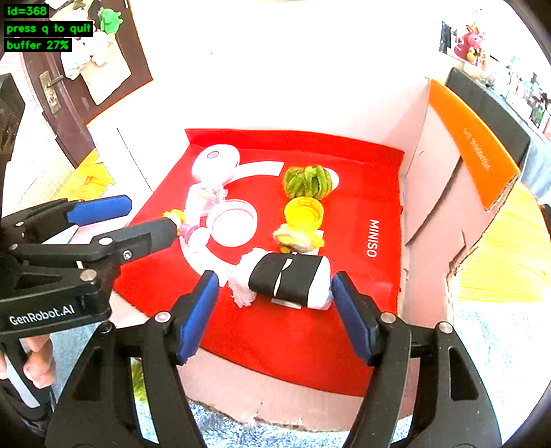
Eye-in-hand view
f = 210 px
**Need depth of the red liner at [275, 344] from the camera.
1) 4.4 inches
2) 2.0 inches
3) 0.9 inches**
1)

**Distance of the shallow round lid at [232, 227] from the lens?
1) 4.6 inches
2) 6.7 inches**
2)

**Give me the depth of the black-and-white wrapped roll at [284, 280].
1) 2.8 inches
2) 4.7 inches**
2)

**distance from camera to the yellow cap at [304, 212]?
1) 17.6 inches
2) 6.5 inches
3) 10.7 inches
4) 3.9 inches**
2)

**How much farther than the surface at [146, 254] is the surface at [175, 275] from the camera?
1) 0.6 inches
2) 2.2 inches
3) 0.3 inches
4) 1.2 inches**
2)

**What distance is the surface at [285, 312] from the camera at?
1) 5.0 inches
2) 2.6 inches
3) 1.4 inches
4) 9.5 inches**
1)

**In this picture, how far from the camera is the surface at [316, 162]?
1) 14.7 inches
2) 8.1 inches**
2)

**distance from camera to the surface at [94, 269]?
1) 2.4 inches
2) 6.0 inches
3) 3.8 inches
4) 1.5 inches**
1)

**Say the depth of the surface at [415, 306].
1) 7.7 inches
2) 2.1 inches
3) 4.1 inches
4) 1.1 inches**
3)

